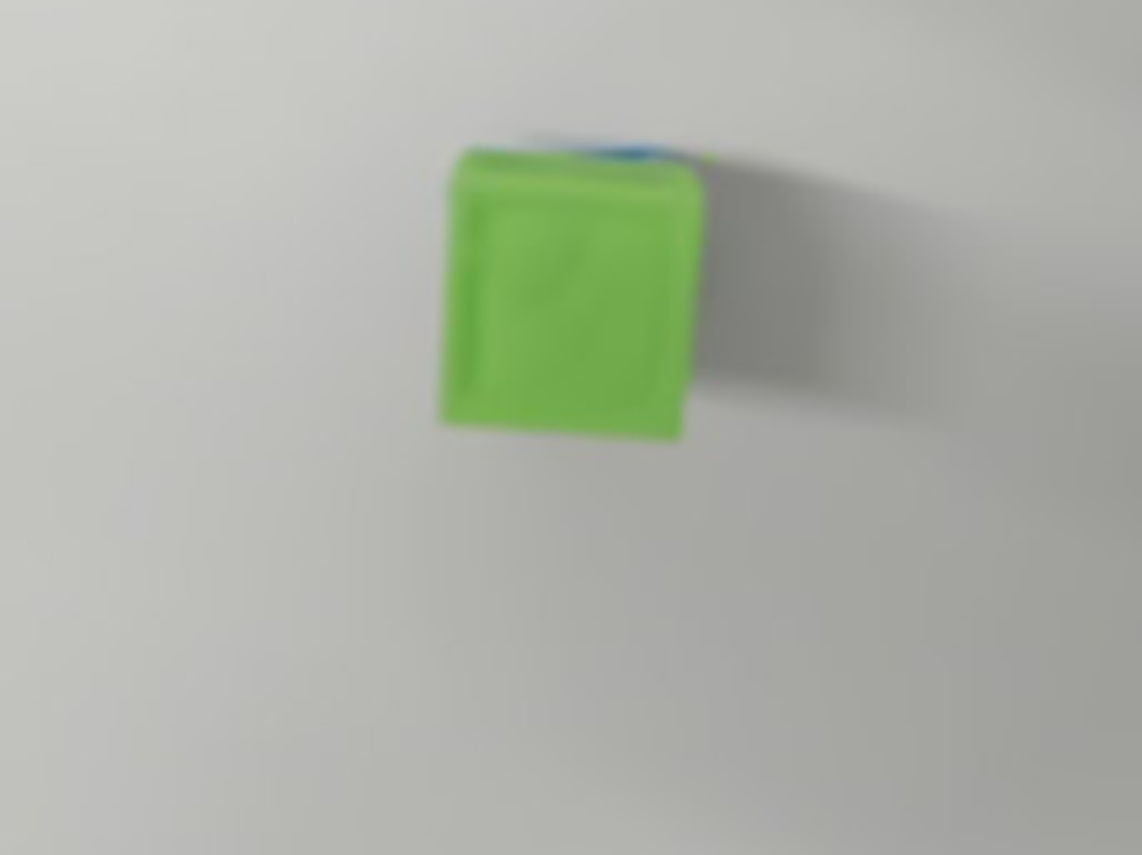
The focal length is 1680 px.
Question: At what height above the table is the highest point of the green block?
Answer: The top of the green block is 9.7cm above the table.

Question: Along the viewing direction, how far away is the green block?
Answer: The range from the camera to the green block is 36.3cm.

